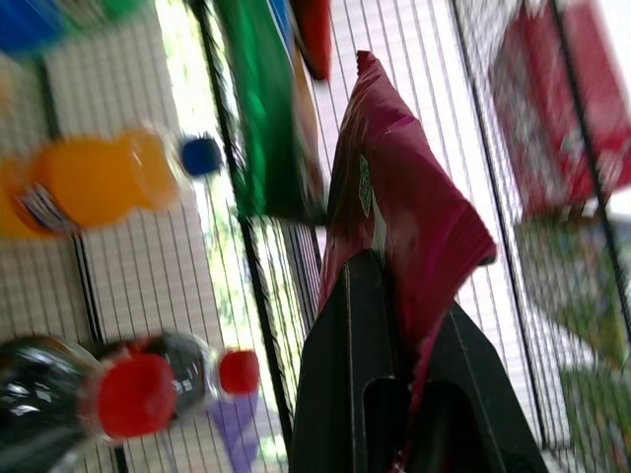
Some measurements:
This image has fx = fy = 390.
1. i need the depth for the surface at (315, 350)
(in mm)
Somewhere near 66 millimeters.
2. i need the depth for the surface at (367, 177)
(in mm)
It's about 101 millimeters away.
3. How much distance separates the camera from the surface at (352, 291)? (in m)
0.076 meters, roughly.
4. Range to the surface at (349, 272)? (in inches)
I'd estimate 3.2 inches.
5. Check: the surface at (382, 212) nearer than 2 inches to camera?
Nope.
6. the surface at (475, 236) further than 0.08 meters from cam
Nope.
